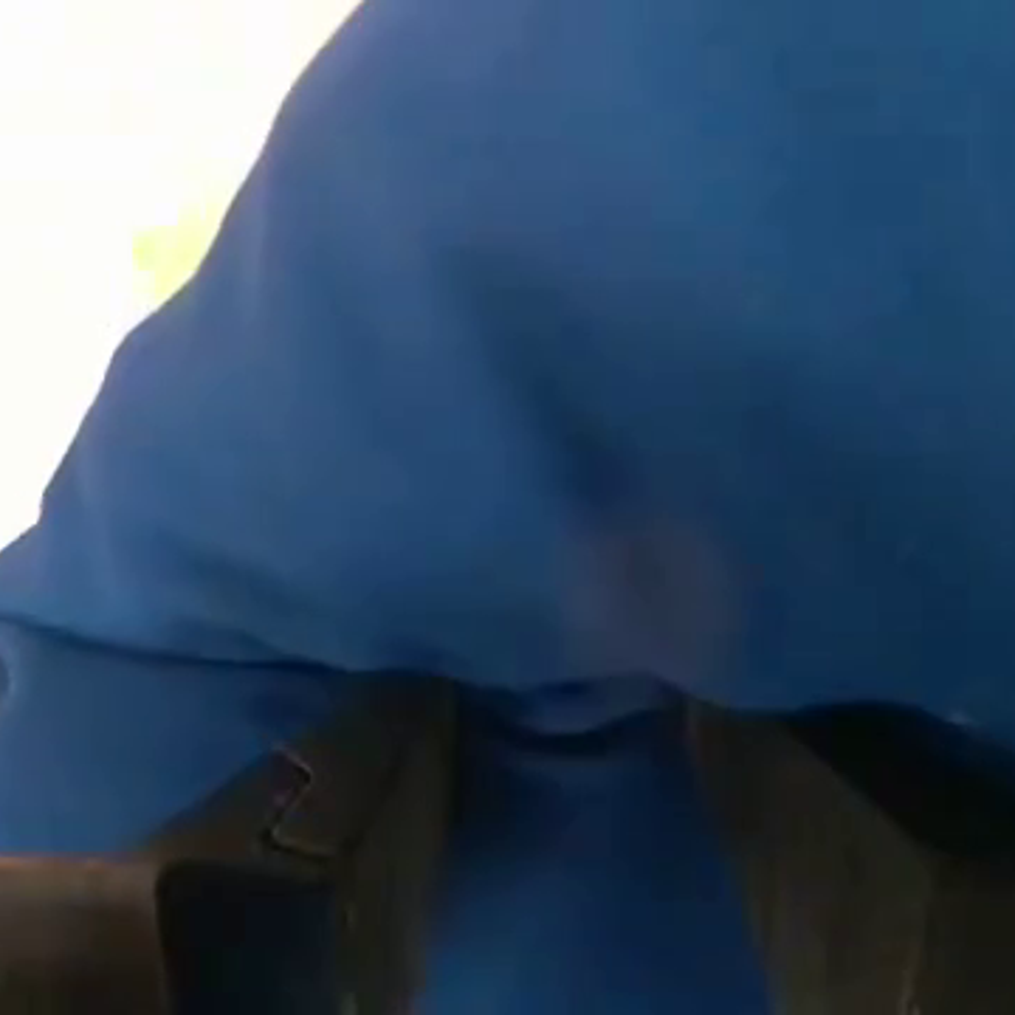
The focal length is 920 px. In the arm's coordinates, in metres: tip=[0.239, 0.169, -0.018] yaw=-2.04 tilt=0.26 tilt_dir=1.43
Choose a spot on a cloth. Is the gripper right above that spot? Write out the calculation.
Cloth: at (799, 424)
Spot straight below the gripper: (597, 668)
Error right in the picture ~ 0.018 m
Error up in the picture ~ 0.038 m
Picture right, in the arm's axes = (cos(yaw), sin(yaw)) = (cos(-2.04), sin(-2.04)) = (-0.452, -0.892)
Picture up, in the arm's axes = (-sin(yaw), cos(yaw)) = (0.892, -0.452)
Move = error right * picture right + error up * picture up = 0.018 * (-0.452, -0.892) + 0.038 * (0.892, -0.452) = (0.026, -0.033) m
Goal = tip + move = (0.239, 0.169) + (0.026, -0.033) = (0.265, 0.136) m
Distance to move = sqrt(0.026**2 + (-0.033)**2) = 0.042 m
Lined up (within 0.02 m)? 0.042 >= 0.02, so no
